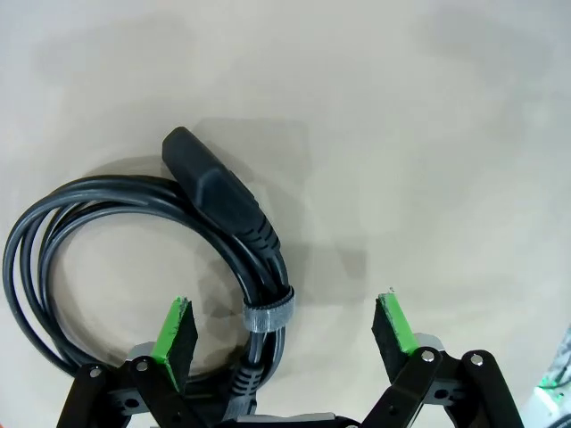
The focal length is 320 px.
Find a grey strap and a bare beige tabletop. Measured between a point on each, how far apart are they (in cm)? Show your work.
Grey strap: at (268, 311), depth ≈ 13.1 cm
Bare beige tabletop: at (428, 135), depth ≈ 13.4 cm
Gap in the image plane ≈ 10.5 cm
Depth gap = 13.4 - 13.1 = 0.3 cm
Distance = √(gap in the image plane² + depth gap²) = √(10.5² + 0.3²) = 10.5 cm
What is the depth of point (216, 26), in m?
0.113
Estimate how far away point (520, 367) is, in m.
0.204
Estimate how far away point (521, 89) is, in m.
0.127
